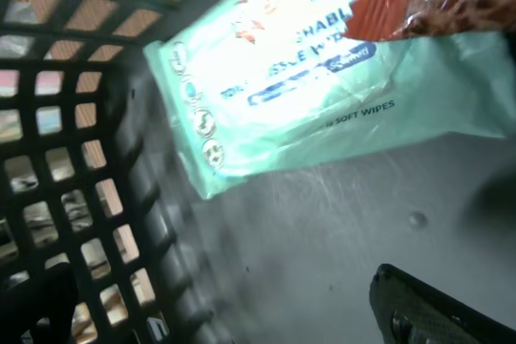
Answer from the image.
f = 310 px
The pale green tissue packet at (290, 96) is positioned to the gripper's right.
The sideways and vertical offset from the gripper's axis to the red snack wrapper is 2 inches to the right and 3 inches up.
The pale green tissue packet is at a depth of 4 inches.
In the eye-in-hand camera, the up/down gap between the gripper's aim and the pale green tissue packet is 2 inches up.
